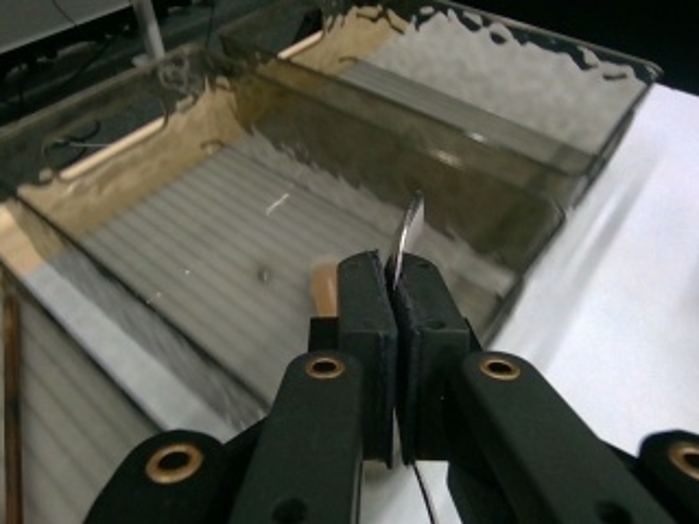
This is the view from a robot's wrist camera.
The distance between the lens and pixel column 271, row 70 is 12 in.
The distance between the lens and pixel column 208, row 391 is 9 in.
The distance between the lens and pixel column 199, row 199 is 13 in.
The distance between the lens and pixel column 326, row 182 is 13 in.
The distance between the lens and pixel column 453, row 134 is 10 in.
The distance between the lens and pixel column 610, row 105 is 13 in.
